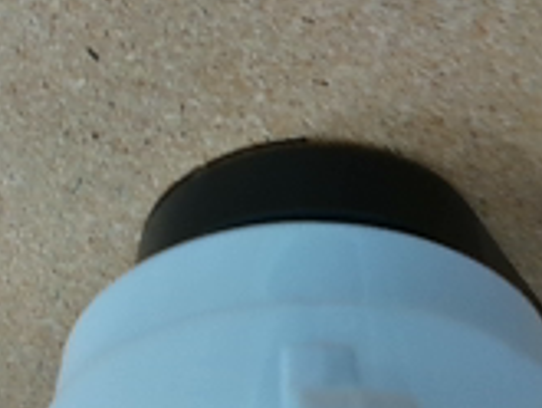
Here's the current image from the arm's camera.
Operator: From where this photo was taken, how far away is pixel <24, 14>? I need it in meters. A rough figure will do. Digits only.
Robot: 0.27
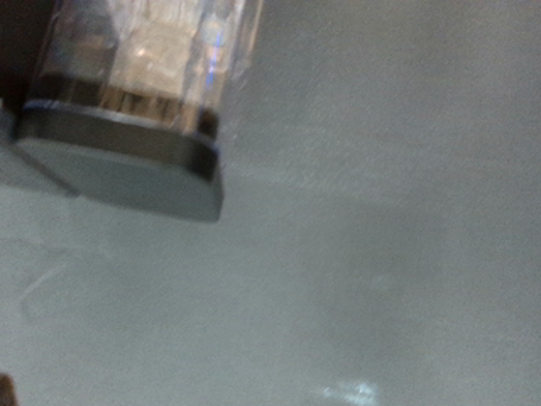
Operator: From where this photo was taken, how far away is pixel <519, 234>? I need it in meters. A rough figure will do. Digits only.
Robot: 0.42
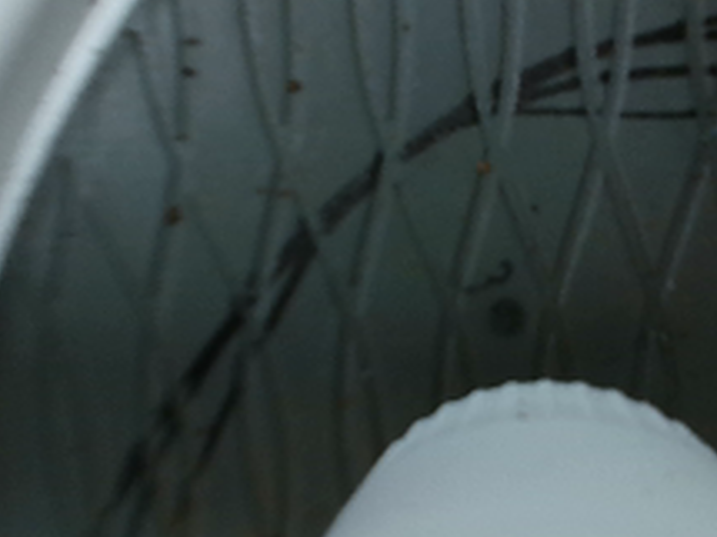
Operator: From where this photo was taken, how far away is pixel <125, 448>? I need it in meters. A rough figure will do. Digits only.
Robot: 0.11
